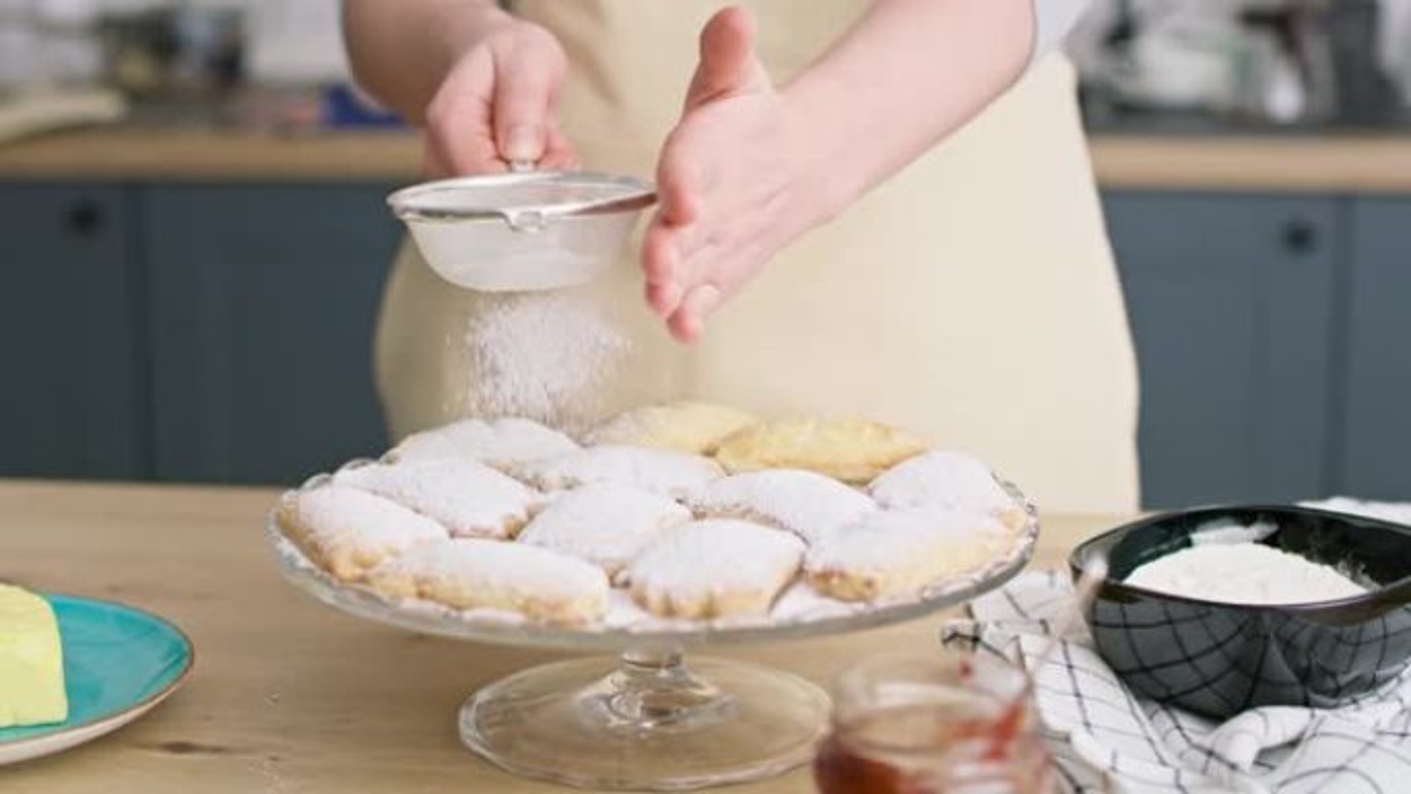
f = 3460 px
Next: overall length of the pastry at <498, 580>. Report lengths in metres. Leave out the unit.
0.09

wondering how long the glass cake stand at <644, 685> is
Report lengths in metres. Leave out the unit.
0.31

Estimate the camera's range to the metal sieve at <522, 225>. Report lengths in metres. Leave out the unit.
1.57

